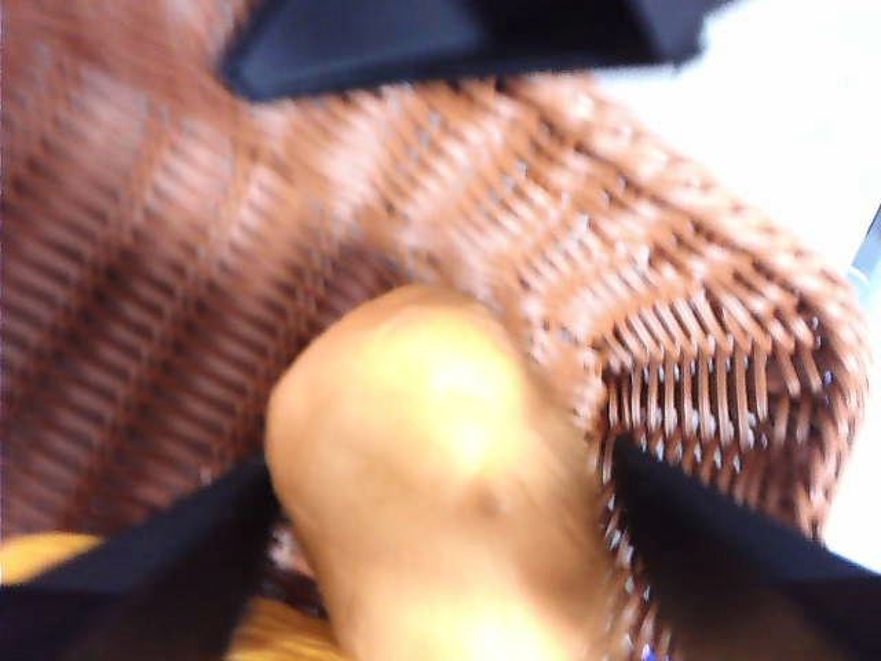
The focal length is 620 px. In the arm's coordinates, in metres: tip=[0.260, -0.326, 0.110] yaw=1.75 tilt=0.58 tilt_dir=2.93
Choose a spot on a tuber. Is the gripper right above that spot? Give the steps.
Tuber: pixel (441, 470)
Where the gripper would land: (450, 458)
Gap right in the image ≈ -0.010 m
Gap up in the image ≈ -0.001 m
Image right, in the arm's axes = (cos(yaw), sin(yaw)) = (cos(1.75), sin(1.75)) = (-0.178, 0.984)
Image up, in the arm's axes = (-sin(yaw), cos(yaw)) = (-0.984, -0.178)
Move = gap right × image right + gap up × image up = -0.010 × (-0.178, 0.984) + (-0.001) × (-0.984, -0.178) = (0.003, -0.010) m
Target = tip + move = (0.260, -0.326) + (0.003, -0.010) = (0.263, -0.336) m
Distance to move = √(0.003² + (-0.010)²) = 0.010 m
Lined up (within 0.02 m)? 0.010 < 0.02, so yes
